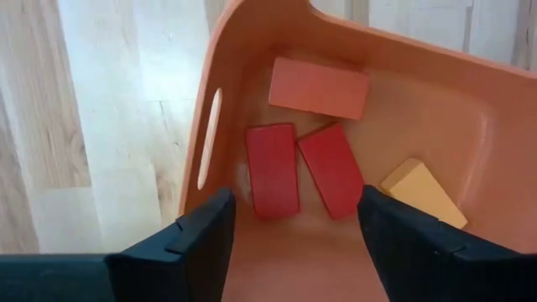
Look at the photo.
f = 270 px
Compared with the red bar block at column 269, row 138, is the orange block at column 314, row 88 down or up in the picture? up
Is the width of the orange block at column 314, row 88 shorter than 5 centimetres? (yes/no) yes
